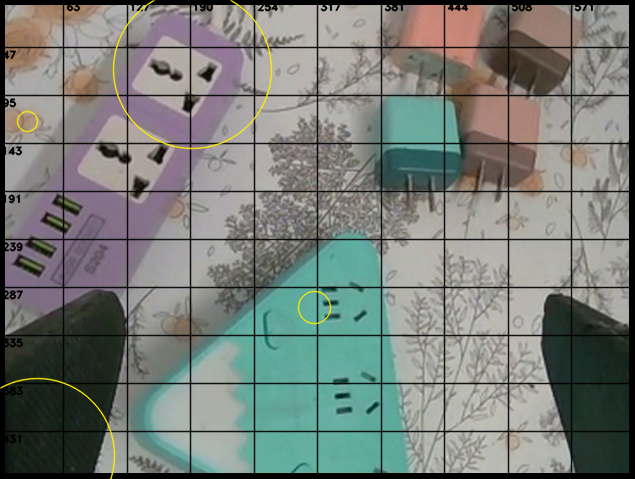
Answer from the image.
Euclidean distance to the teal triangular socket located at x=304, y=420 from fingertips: 158 mm
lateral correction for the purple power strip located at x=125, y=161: Left: 96 mm
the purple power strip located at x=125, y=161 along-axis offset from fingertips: 143 mm
